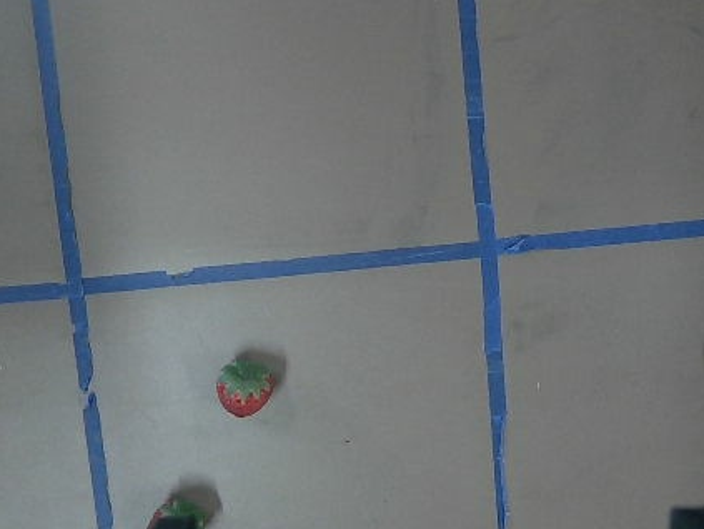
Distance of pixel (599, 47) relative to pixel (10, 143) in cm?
Approximately 34.4 centimeters.
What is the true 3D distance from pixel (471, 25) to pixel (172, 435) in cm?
About 29.8 centimeters.
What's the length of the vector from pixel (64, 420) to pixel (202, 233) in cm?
My estimate is 14.1 centimeters.
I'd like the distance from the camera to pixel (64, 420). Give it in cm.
46.9 centimeters.
